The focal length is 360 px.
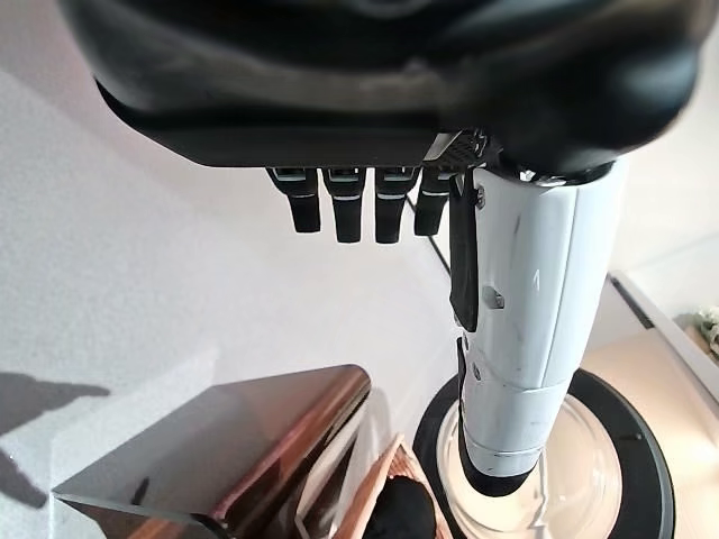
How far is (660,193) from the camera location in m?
1.554

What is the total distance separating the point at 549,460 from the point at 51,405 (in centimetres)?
75.8

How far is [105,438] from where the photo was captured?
521mm

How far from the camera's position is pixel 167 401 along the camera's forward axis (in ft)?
1.989

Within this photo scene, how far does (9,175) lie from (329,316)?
70.5cm

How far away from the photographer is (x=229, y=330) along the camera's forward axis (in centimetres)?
74.6

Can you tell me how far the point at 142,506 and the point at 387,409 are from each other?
0.838 meters

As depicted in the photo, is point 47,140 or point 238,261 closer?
point 47,140

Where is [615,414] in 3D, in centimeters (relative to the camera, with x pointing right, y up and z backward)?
(42.7, -26.3, -63.1)

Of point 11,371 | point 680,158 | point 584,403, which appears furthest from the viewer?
point 680,158

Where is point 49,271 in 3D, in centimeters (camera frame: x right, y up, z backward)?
(-47.4, -1.0, -53.5)

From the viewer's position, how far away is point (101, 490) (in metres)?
0.402

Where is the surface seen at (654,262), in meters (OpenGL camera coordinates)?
(1.357, 0.009, -1.728)

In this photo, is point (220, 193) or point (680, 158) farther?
point (680, 158)

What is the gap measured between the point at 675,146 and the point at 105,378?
6.436 feet

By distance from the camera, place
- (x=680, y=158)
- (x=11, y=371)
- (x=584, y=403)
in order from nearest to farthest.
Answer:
(x=11, y=371) → (x=584, y=403) → (x=680, y=158)

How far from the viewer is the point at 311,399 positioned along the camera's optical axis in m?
0.461

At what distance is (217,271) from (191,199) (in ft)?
0.544

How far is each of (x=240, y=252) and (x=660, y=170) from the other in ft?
5.524

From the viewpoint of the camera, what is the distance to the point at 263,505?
1.033 ft

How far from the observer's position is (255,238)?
0.893 metres

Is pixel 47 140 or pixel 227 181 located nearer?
pixel 47 140

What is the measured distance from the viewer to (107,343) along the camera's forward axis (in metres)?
0.564
